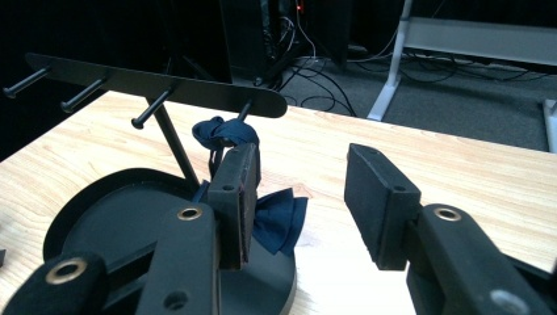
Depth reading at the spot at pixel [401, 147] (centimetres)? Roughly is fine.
40 cm
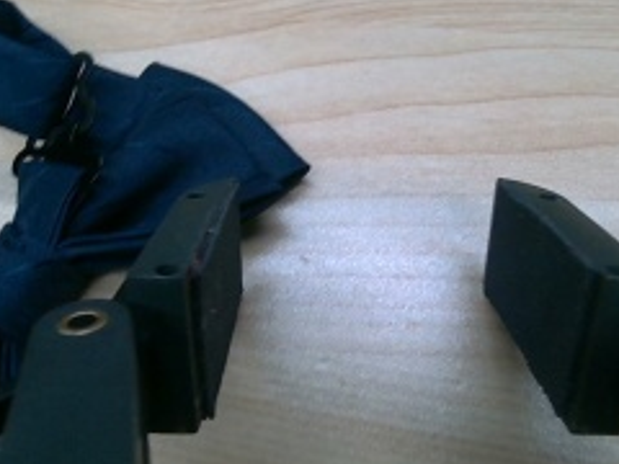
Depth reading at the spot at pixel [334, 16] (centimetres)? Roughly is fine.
15 cm
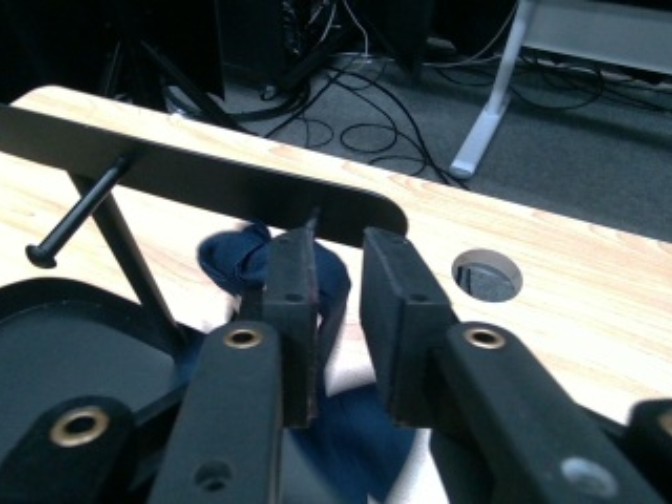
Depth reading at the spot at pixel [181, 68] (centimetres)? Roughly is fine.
146 cm
